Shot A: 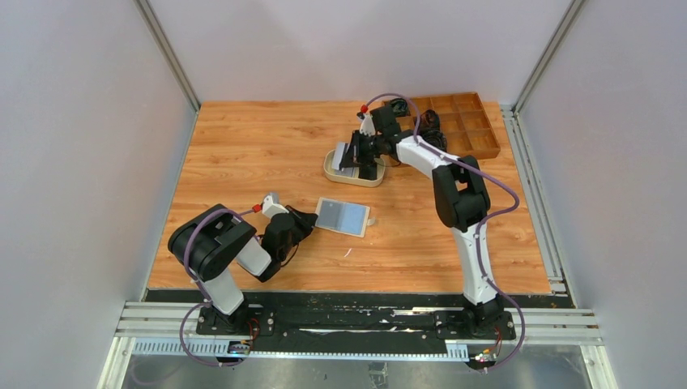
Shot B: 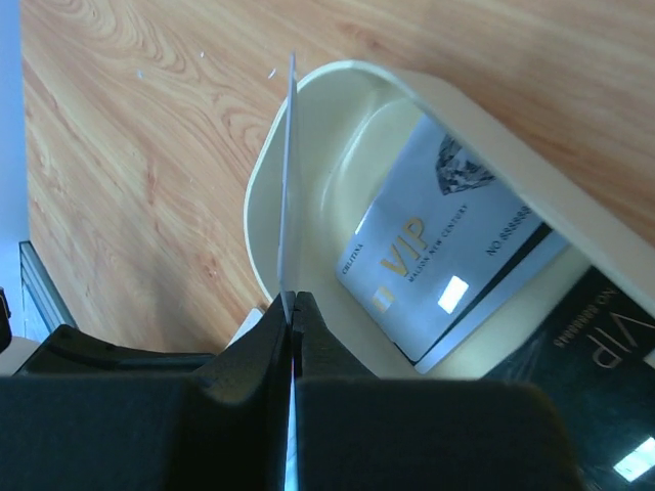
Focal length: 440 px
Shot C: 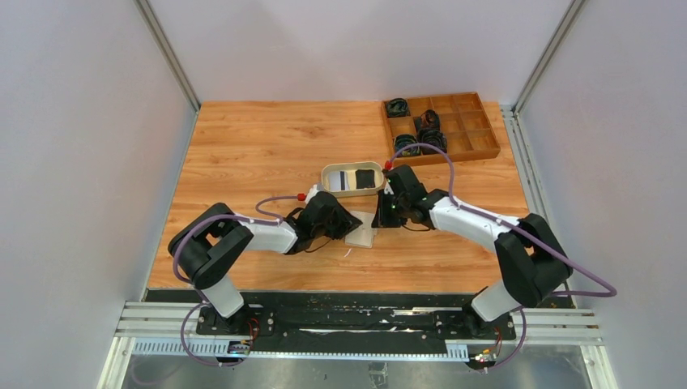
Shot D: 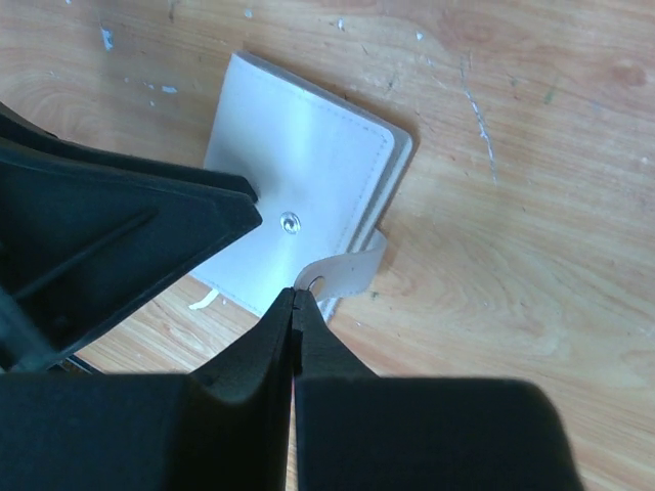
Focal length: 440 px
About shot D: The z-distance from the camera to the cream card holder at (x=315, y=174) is 17.3 centimeters.
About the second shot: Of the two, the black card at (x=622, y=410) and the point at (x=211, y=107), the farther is the point at (x=211, y=107).
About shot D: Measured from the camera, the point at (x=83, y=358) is 31.4 centimeters away.
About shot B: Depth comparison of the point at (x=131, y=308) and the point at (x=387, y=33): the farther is the point at (x=131, y=308).
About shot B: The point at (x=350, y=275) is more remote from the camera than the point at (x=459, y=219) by 3.9 centimeters.
